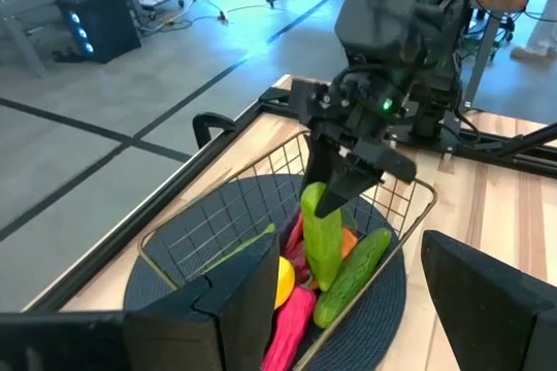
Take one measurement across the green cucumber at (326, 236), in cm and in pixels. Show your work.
Physical size ≈ 4.4 cm
Opposite edges: (304, 238), (341, 235)
Size in the image = √((341 − 304)² + (238 − 235)²) = 37 px
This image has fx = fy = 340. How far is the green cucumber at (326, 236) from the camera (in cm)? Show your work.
Depth = focal length × physical size / size in the image = 340 × 4.4 / 37 = 40.4 cm
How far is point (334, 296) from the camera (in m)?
0.400
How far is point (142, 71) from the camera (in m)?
2.895
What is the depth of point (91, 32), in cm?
291.4
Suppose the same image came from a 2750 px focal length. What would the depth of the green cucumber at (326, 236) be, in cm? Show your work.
Depth = focal length × physical size / size in the image = 2750 × 4.4 / 37 = 327.0 cm
